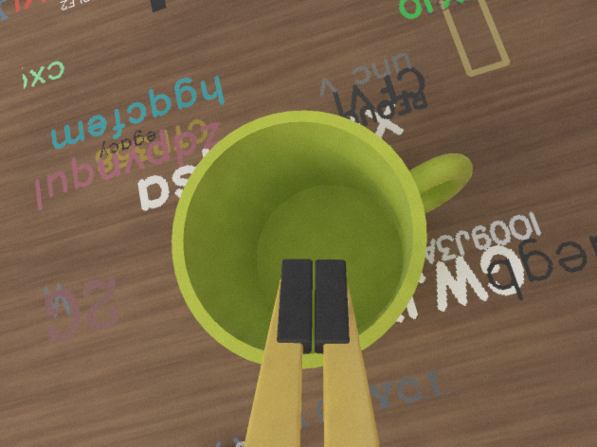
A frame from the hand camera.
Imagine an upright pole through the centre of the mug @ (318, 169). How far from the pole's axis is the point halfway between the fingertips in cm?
about 2 centimeters
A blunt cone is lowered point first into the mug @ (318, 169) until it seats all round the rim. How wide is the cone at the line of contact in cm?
about 8 centimeters
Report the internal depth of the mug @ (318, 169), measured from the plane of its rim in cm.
about 9 centimeters
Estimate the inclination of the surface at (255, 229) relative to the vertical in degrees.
about 2°
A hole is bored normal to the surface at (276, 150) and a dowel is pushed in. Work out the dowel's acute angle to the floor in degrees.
about 1°
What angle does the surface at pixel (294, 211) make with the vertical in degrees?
about 90°
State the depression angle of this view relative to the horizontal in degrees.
about 75°
